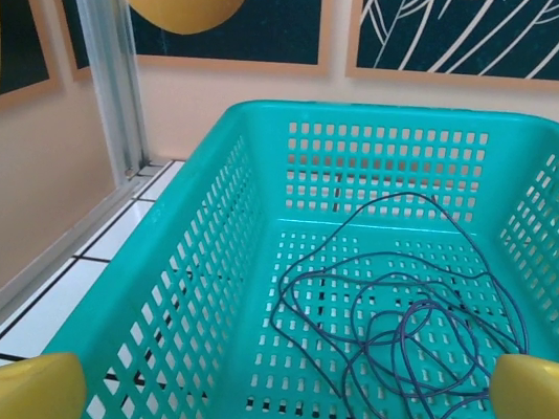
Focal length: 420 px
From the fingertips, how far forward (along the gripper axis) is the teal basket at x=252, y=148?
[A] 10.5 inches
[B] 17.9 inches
A
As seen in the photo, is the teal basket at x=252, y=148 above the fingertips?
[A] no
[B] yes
B
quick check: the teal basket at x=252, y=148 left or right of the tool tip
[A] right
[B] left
B
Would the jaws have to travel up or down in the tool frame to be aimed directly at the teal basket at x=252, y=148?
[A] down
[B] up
A
